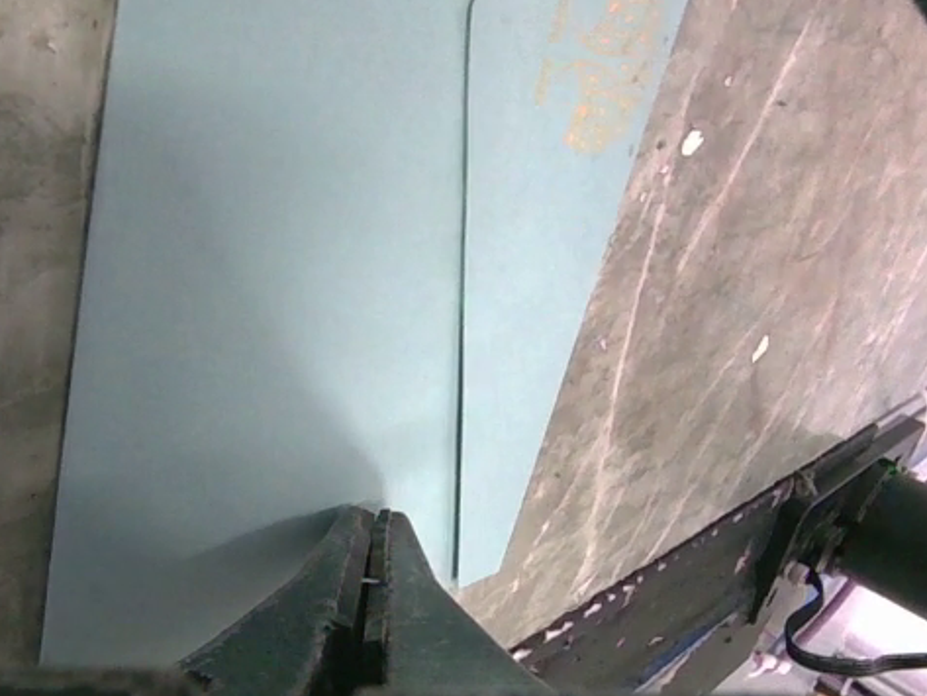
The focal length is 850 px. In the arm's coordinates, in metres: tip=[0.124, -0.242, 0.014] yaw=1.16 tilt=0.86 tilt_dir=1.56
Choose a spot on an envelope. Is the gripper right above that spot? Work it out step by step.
Envelope: pixel (375, 110)
Spot straight below the gripper: (354, 509)
Gap right in the picture ≈ 0.004 m
Gap up in the picture ≈ 0.068 m
Picture right, in the arm's axes = (cos(yaw), sin(yaw)) = (cos(1.16), sin(1.16)) = (0.399, 0.917)
Picture up, in the arm's axes = (-sin(yaw), cos(yaw)) = (-0.917, 0.399)
Move = gap right · picture right + gap up · picture up = 0.004 · (0.399, 0.917) + 0.068 · (-0.917, 0.399) = (-0.061, 0.031) m
Goal = tip + move = (0.124, -0.242) + (-0.061, 0.031) = (0.063, -0.211) m
Length of the move = √((-0.061)² + 0.031²) = 0.068 m
Lined up (within 0.02 m)? 0.068 ≥ 0.02, so no
